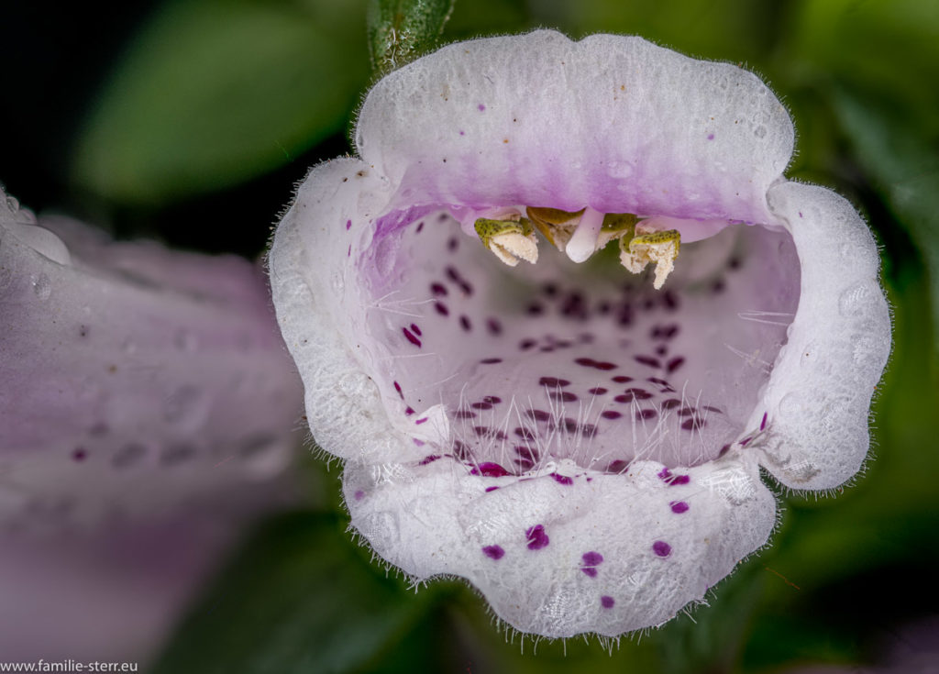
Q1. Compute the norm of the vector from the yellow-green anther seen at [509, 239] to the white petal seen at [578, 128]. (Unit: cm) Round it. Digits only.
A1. 1

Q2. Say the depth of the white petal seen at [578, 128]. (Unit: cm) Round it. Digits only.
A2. 6

